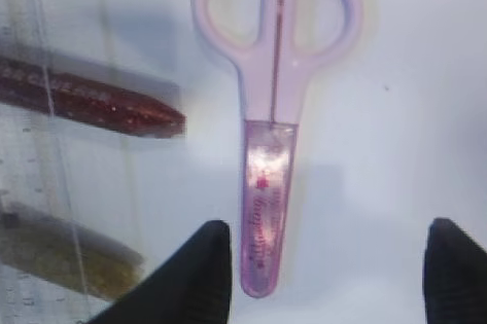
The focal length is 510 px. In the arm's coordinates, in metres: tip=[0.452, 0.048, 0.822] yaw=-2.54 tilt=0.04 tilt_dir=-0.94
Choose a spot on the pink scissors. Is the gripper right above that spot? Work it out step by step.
Pink scissors: at (271, 159)
Going straight down, the gripper lands at: (326, 154)
Gap right in the image ≈ -0.019 m
Gap up in the image ≈ 0.001 m
Image right, in the arm's axes = (cos(yaw), sin(yaw)) = (cos(-2.54), sin(-2.54)) = (-0.824, -0.566)
Image up, in the arm's axes = (-sin(yaw), cos(yaw)) = (0.566, -0.824)
Move = gap right × image right + gap up × image up = -0.019 × (-0.824, -0.566) + 0.001 × (0.566, -0.824) = (0.016, 0.010) m
Goal = tip + move = (0.452, 0.048) + (0.016, 0.010) = (0.468, 0.058) m
Length of the move = √(0.016² + 0.010²) = 0.019 m
Lined up (within 0.02 m)? 0.019 < 0.02, so yes
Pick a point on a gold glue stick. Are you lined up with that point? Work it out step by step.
Gold glue stick: at (62, 251)
Going straight down, the gripper lands at: (326, 154)
Gap right in the image ≈ -0.089 m
Gap up in the image ≈ -0.030 m
Image right, in the arm's axes = (cos(yaw), sin(yaw)) = (cos(-2.54), sin(-2.54)) = (-0.824, -0.566)
Image up, in the arm's axes = (-sin(yaw), cos(yaw)) = (0.566, -0.824)
Move = gap right × image right + gap up × image up = -0.089 × (-0.824, -0.566) + (-0.030) × (0.566, -0.824) = (0.056, 0.075) m
Goal = tip + move = (0.452, 0.048) + (0.056, 0.075) = (0.508, 0.123) m
Length of the move = √(0.056² + 0.075²) = 0.094 m
Lined up (within 0.02 m)? 0.094 ≥ 0.02, so no
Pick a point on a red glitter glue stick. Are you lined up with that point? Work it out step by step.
Red glitter glue stick: at (89, 93)
Going straight down, the gripper lands at: (326, 154)
Gap right in the image ≈ -0.073 m
Gap up in the image ≈ 0.026 m
Image right, in the arm's axes = (cos(yaw), sin(yaw)) = (cos(-2.54), sin(-2.54)) = (-0.824, -0.566)
Image up, in the arm's axes = (-sin(yaw), cos(yaw)) = (0.566, -0.824)
Move = gap right × image right + gap up × image up = -0.073 × (-0.824, -0.566) + 0.026 × (0.566, -0.824) = (0.075, 0.020) m
Goal = tip + move = (0.452, 0.048) + (0.075, 0.020) = (0.527, 0.068) m
Length of the move = √(0.075² + 0.020²) = 0.078 m
Lined up (within 0.02 m)? 0.078 ≥ 0.02, so no
